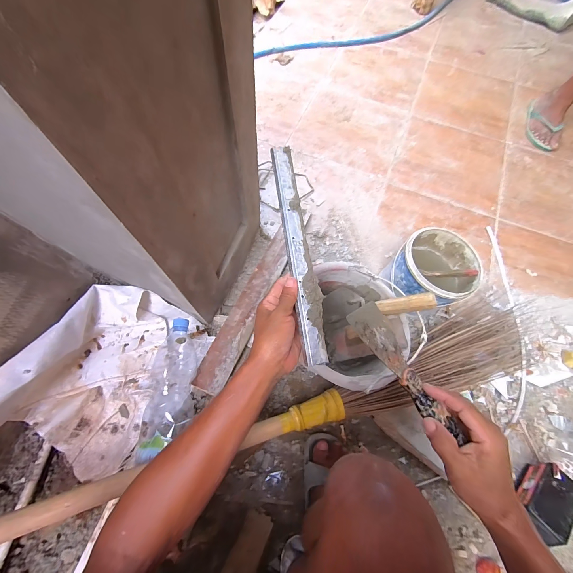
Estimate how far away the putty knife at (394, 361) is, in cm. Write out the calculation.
Edge pixels: (357, 308), (464, 445)
Real size parallel to the image plane ~ 21.2 cm
Size in the image = sqrt((464 - 357)**2 + (445 - 308)**2) = 174 px
Focal length ~ 270 px
Depth = focal length * real size / size in the image = 270 * 21.2 / 174 = 32.9 cm
